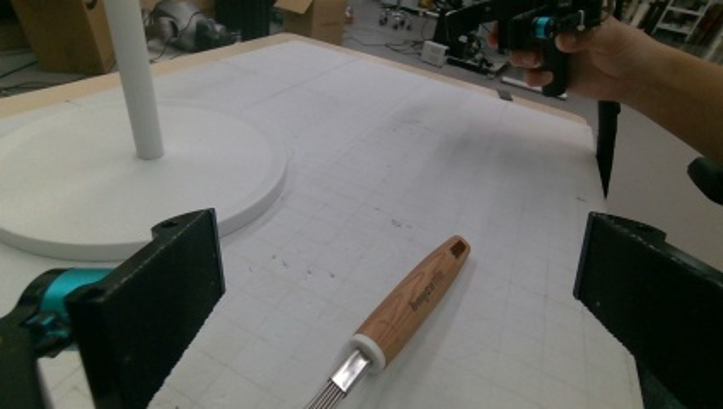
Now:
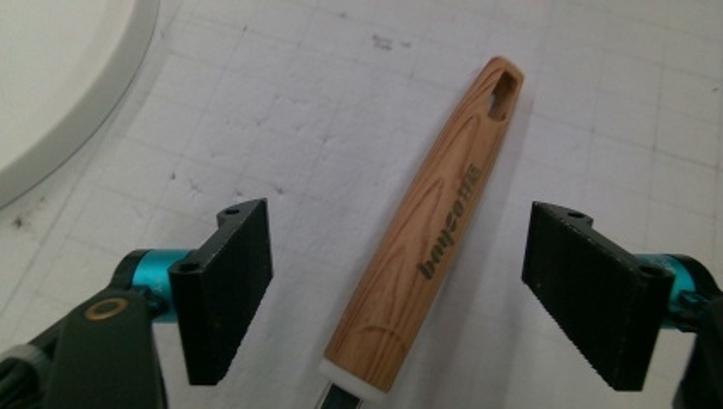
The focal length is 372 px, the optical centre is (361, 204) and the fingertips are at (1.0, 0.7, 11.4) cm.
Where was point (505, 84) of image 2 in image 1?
[460, 247]
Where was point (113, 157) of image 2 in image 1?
[243, 242]
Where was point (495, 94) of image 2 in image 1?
[454, 249]
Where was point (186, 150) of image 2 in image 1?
[284, 247]
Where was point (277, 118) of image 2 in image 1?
[336, 243]
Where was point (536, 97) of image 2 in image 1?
[478, 261]
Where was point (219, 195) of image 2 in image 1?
[297, 270]
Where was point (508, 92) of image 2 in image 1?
[462, 252]
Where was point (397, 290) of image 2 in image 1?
[397, 309]
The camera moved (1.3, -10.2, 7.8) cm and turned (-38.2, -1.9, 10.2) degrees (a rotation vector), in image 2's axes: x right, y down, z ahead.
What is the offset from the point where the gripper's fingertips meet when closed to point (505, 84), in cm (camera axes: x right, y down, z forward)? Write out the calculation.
Same point in image 1: (460, 247)
Lens distortion: small
Without the rotation = (460, 247) rotated by (38.2, 1.9, -10.2) degrees = (475, -50)
Disparity in y = -50 - 84 = -134 px
Pixels from centre = -50 - 204 = -254 px
Depth = (focal length * move down - pixels from centre * move ahead) / disparity = (372 * (-10.2) - (-254) * 7.8) / (-134) = (-3794.4 - (-1981.2)) / (-134) = -1813.2 / (-134) = 13.5 cm
Right of the camera = (x - centre x) * depth / focal length = (505 - 361) * 13.5 / 372 = 5.2 cm
Down from the camera = (y - centre y) * depth / focal length = (84 - 204) * 13.5 / 372 = -4.4 cm
Offset = (right, down, depth) - fingertips = (5.2, -4.4, 13.5) - (1.0, 0.7, 11.4) = (4.2, -5.1, 2.1) cm
Would the fingertips close on that exact spot? no
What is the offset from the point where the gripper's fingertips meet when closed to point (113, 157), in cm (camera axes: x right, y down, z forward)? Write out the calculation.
Same point in image 1: (243, 242)
Lens distortion: small
Without the rotation = (243, 242) rotated by (38.2, 1.9, -10.2) degrees = (225, -4)
Disparity in y = -4 - 157 = -161 px
Pixels from centre = -4 - 204 = -208 px
Depth = (focal length * move down - pixels from centre * move ahead) / disparity = (372 * (-10.2) - (-208) * 7.8) / (-161) = (-3794.4 - (-1622.4)) / (-161) = -2172 / (-161) = 13.5 cm
Right of the camera = (x - centre x) * depth / focal length = (113 - 361) * 13.5 / 372 = -9.0 cm
Down from the camera = (y - centre y) * depth / focal length = (157 - 204) * 13.5 / 372 = -1.7 cm
Offset = (right, down, depth) - fingertips = (-9.0, -1.7, 13.5) - (1.0, 0.7, 11.4) = (-10.0, -2.4, 2.1) cm
Would the fingertips close on that exact spot? no
